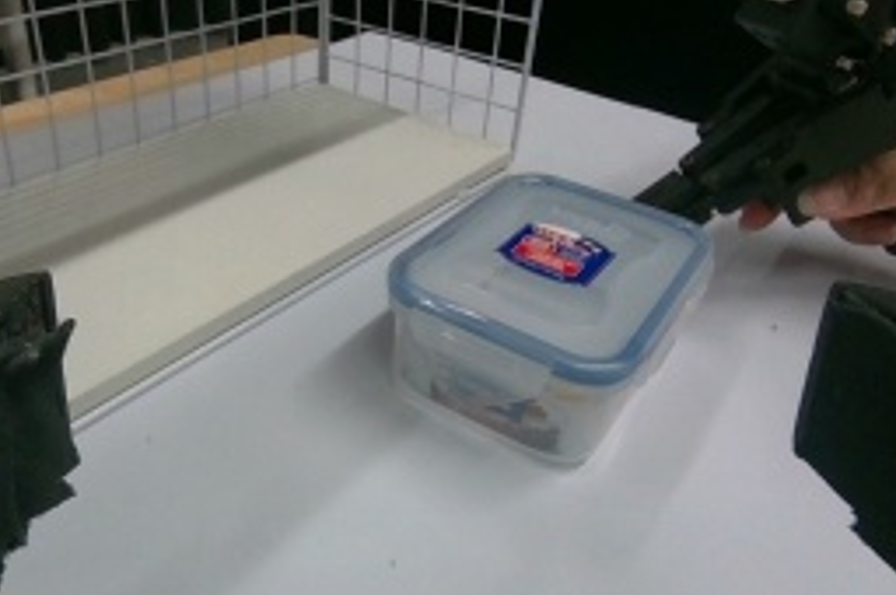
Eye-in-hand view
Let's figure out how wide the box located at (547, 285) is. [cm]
about 9 centimeters
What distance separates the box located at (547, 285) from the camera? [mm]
about 270 millimeters
